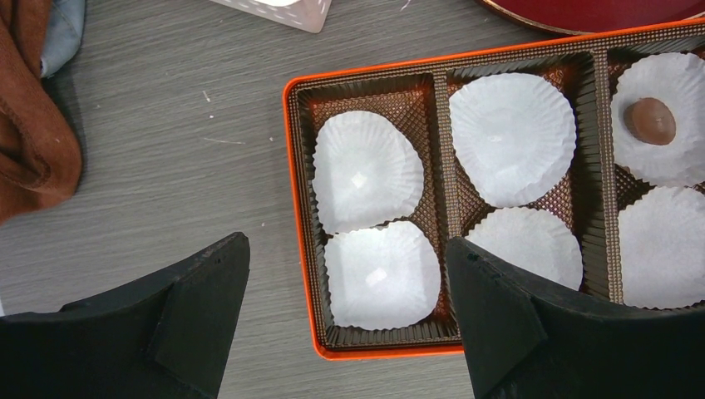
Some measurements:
If this photo were cut into a left photo and a right photo, which one, right or left, would the white paper cup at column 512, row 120 mostly be missing from?
(A) right
(B) left
-> B
Suppose the white paper cup were carried across to the other side of the gripper. Would the gripper then be to the right of it, as the camera sees it?
(A) no
(B) yes
-> B
If this image were displayed normally, would the part of the brown cloth at column 40, row 150 show up on the right or left half?
(A) left
(B) right
-> A
If I add a logo on one half, which half makes it overlap the part of the brown cloth at column 40, row 150, left or right?
(A) right
(B) left
-> B
